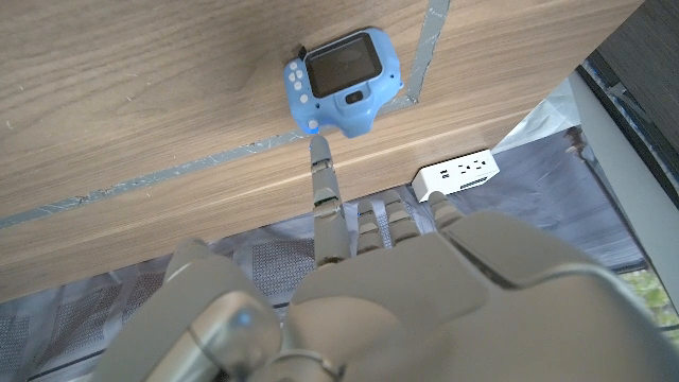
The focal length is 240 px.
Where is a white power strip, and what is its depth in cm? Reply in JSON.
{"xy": [455, 174], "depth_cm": 44.3}
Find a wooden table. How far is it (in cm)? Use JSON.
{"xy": [138, 96], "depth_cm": 17.4}
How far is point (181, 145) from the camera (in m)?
0.23
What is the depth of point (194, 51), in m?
0.16
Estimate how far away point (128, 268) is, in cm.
51.4
